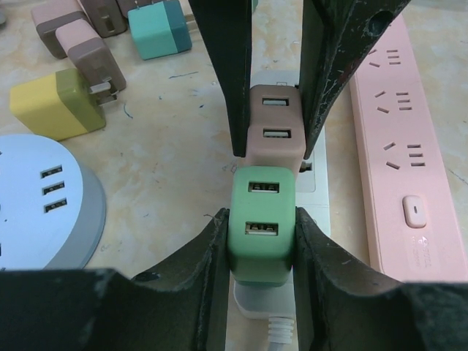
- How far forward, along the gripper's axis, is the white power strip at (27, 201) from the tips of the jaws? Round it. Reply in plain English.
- The fingertips would come level with the white power strip at (27, 201) after a forward move of 2cm.
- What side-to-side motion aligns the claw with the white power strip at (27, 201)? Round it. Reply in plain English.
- For the fingers to line up with the white power strip at (27, 201), the hand should shift 13cm left.
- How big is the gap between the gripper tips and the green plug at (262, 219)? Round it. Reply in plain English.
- From the fingertips, the distance to the green plug at (262, 219) comes to 3cm.
